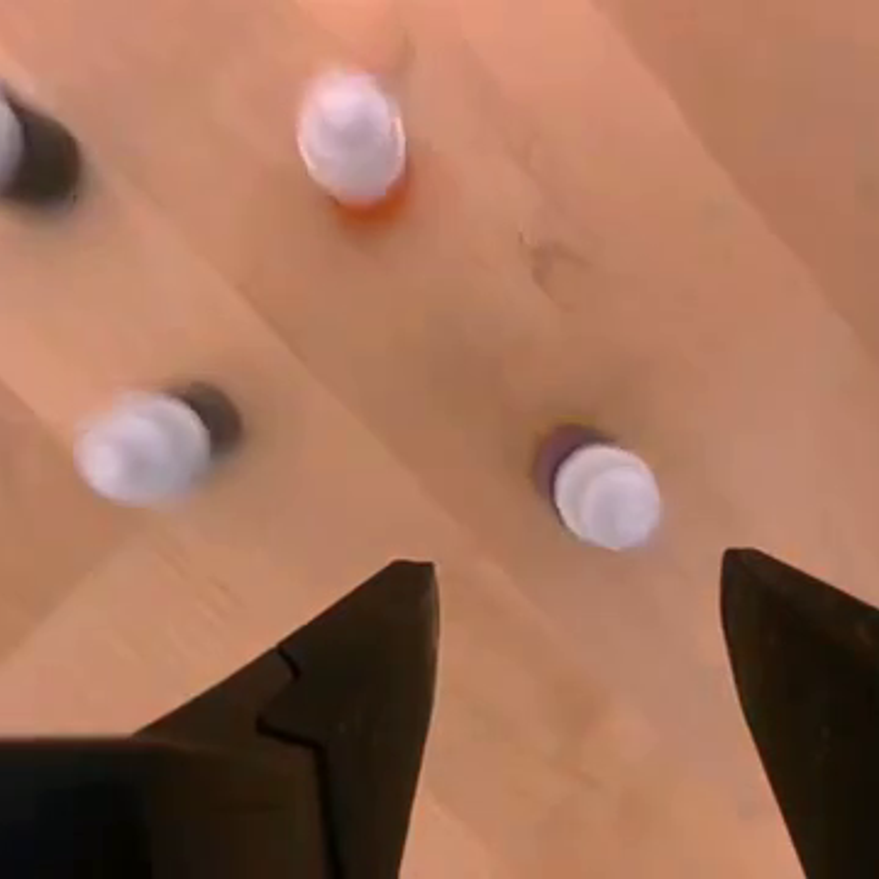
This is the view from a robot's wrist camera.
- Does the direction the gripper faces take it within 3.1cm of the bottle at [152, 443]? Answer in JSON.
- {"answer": false}
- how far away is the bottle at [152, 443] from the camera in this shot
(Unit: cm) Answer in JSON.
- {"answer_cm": 13.2}
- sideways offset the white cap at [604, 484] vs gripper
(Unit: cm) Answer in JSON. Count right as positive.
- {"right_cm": 0.7}
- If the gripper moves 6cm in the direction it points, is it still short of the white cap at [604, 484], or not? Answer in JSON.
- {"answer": false}
